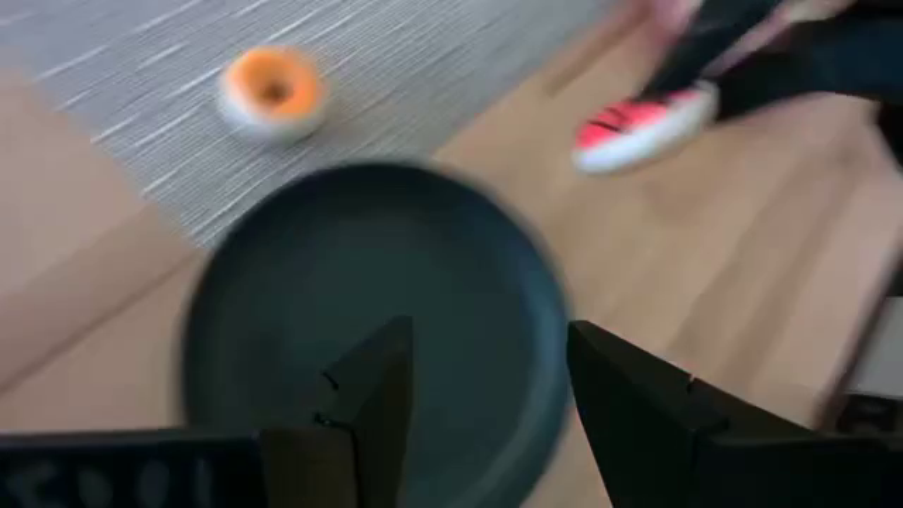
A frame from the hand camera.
Question: left or right of the gripper, the dark plate at [354, 298]?
Answer: left

Question: How far forward of the tool tip is the dark plate at [354, 298], along the tool axis (mm)?
Answer: 126mm

